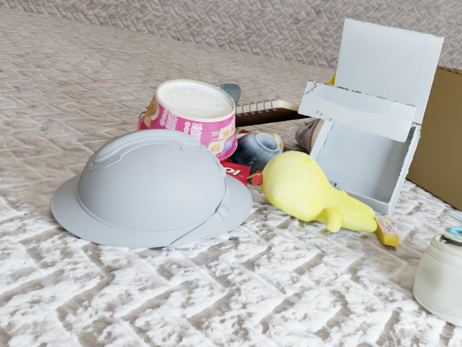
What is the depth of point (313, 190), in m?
0.76
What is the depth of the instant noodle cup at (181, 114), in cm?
90.0
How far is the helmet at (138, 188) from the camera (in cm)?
68.1
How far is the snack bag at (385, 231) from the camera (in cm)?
81.2
